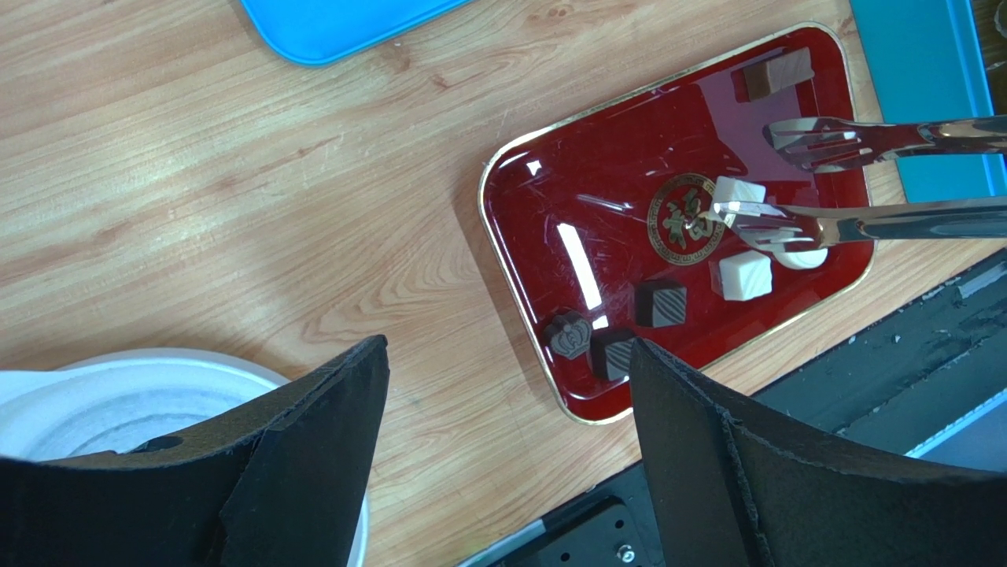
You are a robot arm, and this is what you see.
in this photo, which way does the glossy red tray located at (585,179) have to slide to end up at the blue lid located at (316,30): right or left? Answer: left
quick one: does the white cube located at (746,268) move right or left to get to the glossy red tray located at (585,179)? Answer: left
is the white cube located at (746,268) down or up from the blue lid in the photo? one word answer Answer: down
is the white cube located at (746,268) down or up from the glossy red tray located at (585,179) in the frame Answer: down
